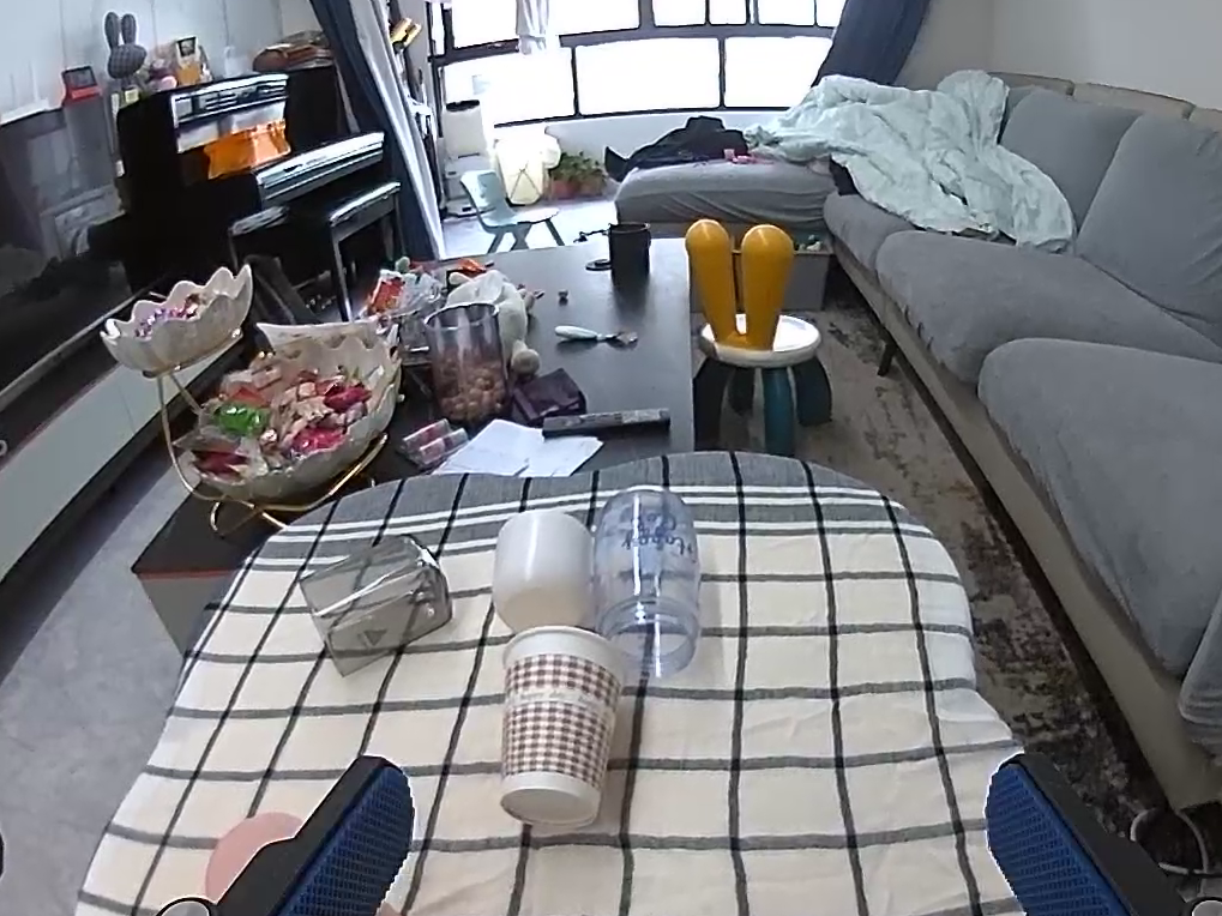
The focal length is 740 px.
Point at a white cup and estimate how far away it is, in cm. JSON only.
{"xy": [545, 552], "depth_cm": 46.7}
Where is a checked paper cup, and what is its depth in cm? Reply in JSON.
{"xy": [565, 682], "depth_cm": 37.5}
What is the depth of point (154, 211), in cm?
174.9
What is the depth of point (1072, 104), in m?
1.804
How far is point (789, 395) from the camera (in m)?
1.541
